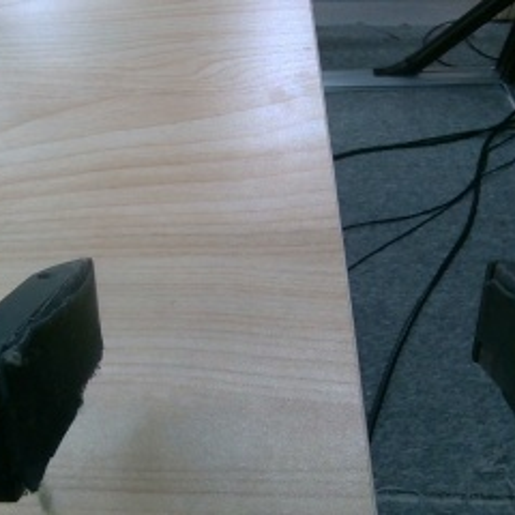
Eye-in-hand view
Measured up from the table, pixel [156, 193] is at 0.0 inches.
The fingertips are 0.8 inches off the table.
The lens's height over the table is 4.5 inches.
